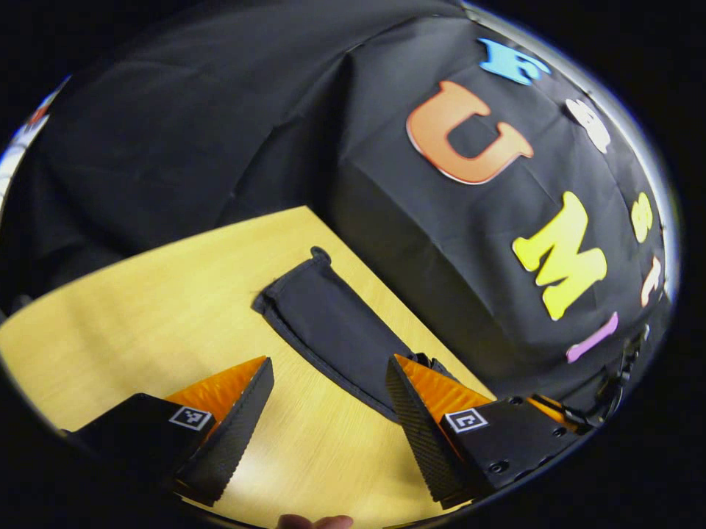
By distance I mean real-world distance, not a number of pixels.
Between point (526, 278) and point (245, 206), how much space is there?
0.84 meters

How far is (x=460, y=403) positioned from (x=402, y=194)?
1.718 feet

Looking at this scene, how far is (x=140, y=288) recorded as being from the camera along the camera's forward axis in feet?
0.57

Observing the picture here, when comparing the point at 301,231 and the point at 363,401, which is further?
the point at 301,231

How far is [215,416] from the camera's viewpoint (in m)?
0.07

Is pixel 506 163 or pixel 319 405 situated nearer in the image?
pixel 319 405

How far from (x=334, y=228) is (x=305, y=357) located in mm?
418

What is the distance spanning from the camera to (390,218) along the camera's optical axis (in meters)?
0.56

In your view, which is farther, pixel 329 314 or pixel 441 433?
pixel 329 314

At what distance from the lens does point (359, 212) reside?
0.57 meters

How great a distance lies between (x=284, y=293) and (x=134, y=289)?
0.20 metres

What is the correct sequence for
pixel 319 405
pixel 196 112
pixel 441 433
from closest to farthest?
pixel 441 433, pixel 319 405, pixel 196 112

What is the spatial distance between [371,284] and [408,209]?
22.5 centimetres

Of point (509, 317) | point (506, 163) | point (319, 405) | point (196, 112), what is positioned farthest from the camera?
point (509, 317)

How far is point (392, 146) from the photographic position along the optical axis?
19.67 inches

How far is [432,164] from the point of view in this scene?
1.628 feet

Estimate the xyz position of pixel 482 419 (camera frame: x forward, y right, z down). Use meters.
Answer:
(0.061, 0.052, 0.067)

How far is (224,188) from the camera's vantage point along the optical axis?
1.871 feet

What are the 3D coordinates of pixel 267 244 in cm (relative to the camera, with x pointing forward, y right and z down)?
(39.3, -15.0, -4.1)

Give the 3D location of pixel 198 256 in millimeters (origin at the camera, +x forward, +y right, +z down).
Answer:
(265, -204, -13)

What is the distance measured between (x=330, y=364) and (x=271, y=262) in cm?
20.5

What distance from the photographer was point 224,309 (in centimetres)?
24.4

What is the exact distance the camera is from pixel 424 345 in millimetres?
550
